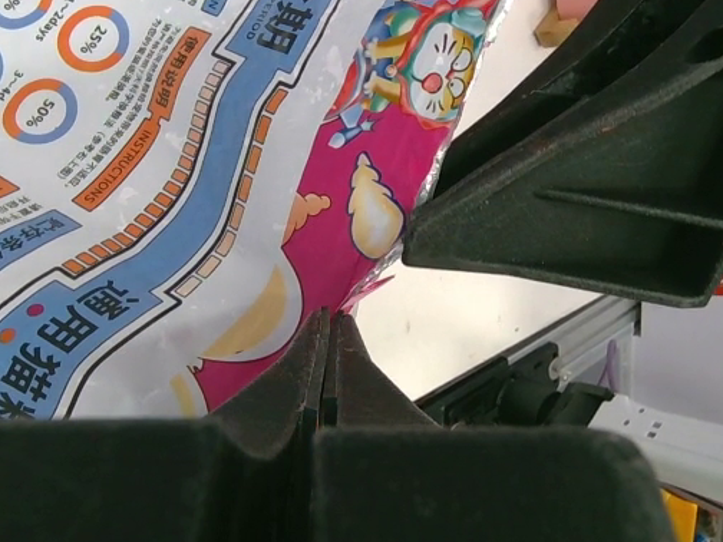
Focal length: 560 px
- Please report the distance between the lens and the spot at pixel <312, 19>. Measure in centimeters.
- 16.4 cm
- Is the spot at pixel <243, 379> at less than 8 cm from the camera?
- no
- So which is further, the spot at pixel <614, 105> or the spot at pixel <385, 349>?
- the spot at pixel <385, 349>
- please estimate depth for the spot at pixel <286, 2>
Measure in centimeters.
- 17.0 cm
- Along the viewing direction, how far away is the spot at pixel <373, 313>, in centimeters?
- 53.5 cm
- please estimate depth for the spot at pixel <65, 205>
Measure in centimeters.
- 16.6 cm
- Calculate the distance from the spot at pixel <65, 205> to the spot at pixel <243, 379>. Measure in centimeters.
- 7.9 cm
